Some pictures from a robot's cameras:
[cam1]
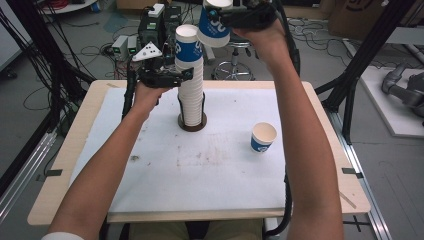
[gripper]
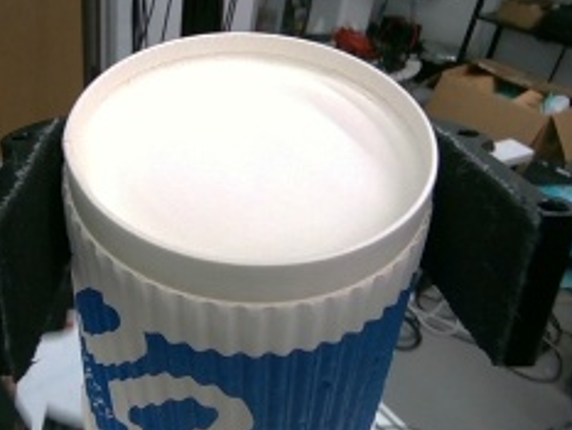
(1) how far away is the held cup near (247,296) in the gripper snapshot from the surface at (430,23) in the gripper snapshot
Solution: Approx. 139.0 inches.
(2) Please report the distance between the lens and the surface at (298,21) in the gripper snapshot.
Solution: Approx. 120.6 inches.
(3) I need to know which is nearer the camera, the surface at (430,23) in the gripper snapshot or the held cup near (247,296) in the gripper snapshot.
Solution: The held cup near (247,296) in the gripper snapshot.
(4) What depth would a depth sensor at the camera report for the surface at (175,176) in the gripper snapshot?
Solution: Approx. 3.2 inches.
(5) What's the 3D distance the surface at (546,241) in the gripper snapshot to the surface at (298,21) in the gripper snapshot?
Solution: Approx. 125.5 inches.
